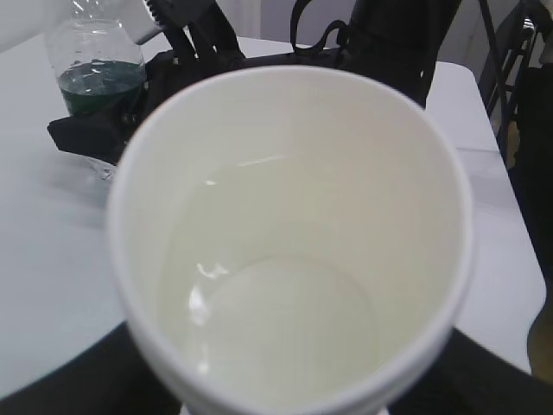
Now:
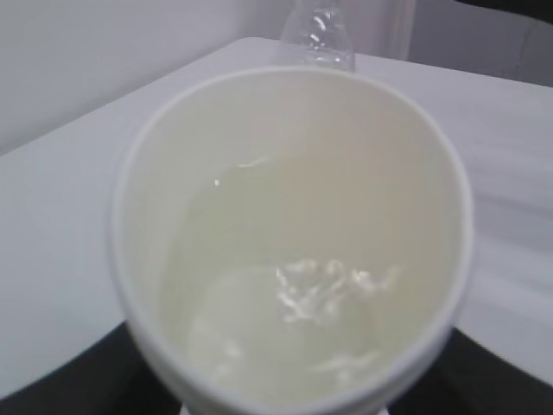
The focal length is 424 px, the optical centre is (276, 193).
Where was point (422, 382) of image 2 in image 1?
on the gripper
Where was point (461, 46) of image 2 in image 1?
[305, 20]
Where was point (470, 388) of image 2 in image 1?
on the gripper
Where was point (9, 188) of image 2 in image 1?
out of view
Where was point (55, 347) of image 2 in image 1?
out of view
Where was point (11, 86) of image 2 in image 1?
out of view
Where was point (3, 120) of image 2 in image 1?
out of view
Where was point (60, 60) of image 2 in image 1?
out of view
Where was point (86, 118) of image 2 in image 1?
out of view
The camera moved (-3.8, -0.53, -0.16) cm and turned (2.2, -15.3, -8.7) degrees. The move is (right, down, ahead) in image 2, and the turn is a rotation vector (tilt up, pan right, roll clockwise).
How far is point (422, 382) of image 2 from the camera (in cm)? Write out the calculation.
Same point in image 1: it moves with the camera, so can't triangulate
Estimated depth ≈ 7.5 cm
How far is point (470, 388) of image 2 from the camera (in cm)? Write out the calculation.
Same point in image 1: it moves with the camera, so can't triangulate
Estimated depth ≈ 6.7 cm
